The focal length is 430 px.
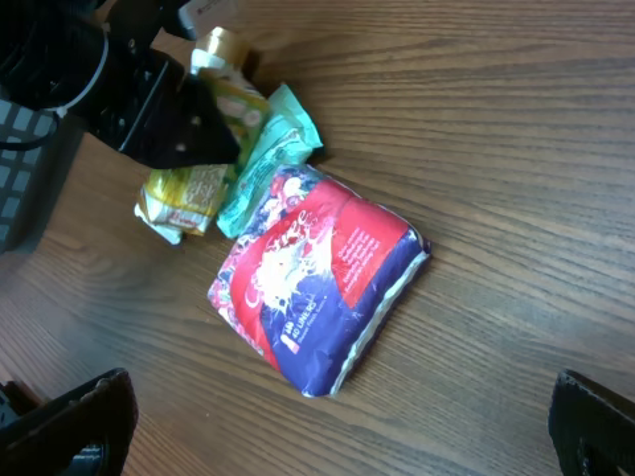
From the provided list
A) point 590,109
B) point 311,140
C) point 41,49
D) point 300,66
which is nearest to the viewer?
point 41,49

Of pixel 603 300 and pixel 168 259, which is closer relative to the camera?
pixel 603 300

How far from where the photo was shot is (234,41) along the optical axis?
1.393 ft

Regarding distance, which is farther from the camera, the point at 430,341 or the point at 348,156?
the point at 348,156

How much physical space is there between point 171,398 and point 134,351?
74 mm

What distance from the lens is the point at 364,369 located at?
1.052 feet

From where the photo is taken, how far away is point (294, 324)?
292 mm

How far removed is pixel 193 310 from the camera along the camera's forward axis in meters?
0.425

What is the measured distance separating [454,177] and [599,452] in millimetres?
250

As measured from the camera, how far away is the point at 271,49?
1.391 feet

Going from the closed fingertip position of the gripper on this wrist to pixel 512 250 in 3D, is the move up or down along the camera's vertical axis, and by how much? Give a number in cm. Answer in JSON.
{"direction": "up", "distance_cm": 2.6}

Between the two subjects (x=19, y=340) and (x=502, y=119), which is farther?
(x=19, y=340)

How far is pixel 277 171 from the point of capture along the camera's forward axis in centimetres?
32.4

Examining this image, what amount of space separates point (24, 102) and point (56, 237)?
38.6cm

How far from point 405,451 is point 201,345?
21.2cm

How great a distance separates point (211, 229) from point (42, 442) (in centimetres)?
36.7

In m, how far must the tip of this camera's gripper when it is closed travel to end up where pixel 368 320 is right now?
0.191

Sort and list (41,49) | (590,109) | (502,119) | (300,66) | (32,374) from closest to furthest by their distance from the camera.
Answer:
(41,49) → (590,109) → (502,119) → (300,66) → (32,374)

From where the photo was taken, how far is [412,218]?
319mm

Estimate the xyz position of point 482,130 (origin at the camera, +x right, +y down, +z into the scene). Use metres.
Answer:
(0.118, -0.077, 0.301)

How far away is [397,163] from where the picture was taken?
1.090ft

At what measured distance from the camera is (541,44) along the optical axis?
0.287 m

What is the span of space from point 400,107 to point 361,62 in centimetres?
6.0

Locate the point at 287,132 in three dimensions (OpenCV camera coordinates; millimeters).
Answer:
(-24, -87, 357)

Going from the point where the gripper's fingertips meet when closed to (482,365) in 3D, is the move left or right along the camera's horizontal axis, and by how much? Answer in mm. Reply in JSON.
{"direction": "right", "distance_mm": 104}

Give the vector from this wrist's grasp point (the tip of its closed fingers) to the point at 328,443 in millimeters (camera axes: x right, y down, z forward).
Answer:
(4, 123, 232)

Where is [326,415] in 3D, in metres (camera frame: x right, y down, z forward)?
(0.007, 0.138, 0.332)
